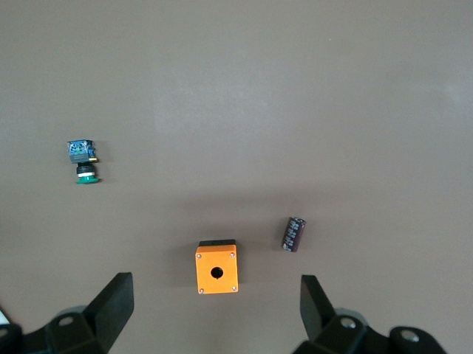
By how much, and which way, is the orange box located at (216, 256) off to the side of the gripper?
Left 1.0in
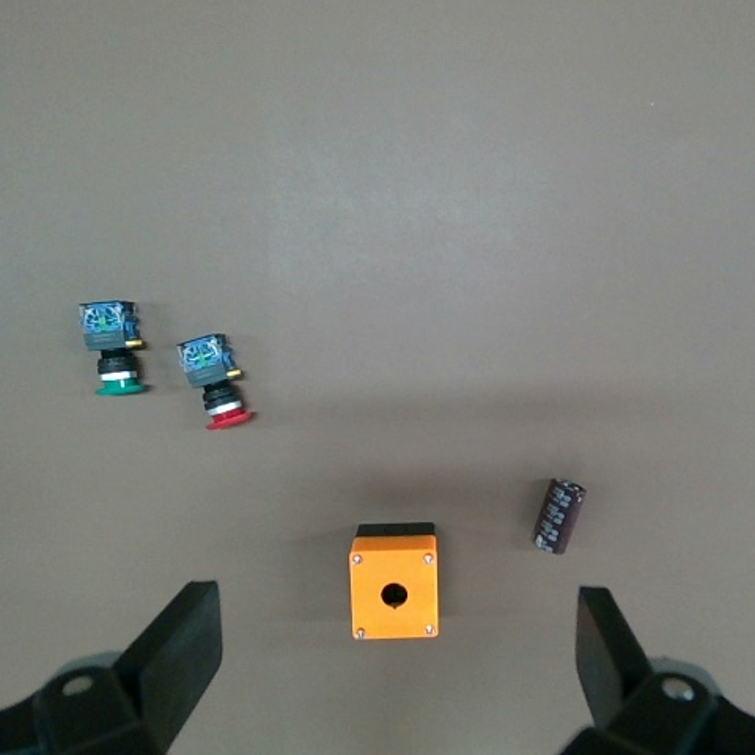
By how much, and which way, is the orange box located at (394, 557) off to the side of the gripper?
Left 1.1in
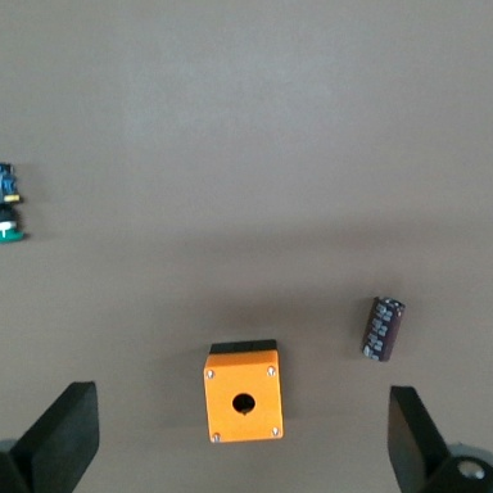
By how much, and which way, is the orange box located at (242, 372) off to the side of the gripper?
Left 0.9in
